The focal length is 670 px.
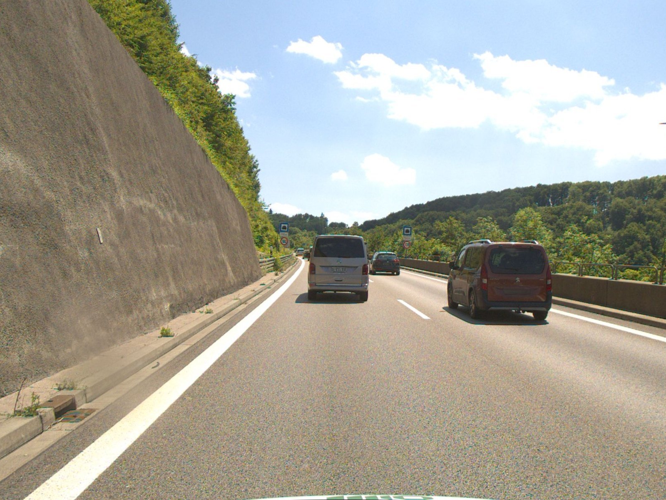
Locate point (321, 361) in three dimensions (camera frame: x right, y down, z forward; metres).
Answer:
(-0.16, 1.46, 9.22)

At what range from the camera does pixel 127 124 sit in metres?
13.2

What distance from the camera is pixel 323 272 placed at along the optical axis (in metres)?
19.5

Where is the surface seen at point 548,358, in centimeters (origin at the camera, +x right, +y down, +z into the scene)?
(318, 152, 987)

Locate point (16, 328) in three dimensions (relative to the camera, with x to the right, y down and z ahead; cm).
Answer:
(-313, 74, 670)

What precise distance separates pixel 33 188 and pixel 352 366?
14.6ft

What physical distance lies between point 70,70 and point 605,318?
12.8 meters

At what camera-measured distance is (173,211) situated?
1557 cm

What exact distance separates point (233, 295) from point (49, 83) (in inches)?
436

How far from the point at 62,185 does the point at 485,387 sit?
596 centimetres

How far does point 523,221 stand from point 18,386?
47876mm

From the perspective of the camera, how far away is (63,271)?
8267 mm

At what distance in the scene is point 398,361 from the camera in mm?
9252

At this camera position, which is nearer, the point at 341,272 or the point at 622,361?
the point at 622,361

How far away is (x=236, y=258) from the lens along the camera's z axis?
2417 centimetres

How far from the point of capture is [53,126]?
9273mm

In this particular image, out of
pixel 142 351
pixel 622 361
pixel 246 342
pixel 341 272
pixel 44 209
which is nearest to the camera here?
pixel 44 209

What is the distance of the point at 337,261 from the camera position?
19539 millimetres

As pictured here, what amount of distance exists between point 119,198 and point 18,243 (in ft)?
14.4

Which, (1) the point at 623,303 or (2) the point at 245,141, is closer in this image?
(1) the point at 623,303

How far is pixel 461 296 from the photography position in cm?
1774

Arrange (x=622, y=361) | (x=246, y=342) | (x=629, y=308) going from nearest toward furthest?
1. (x=622, y=361)
2. (x=246, y=342)
3. (x=629, y=308)

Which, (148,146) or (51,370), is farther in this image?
(148,146)
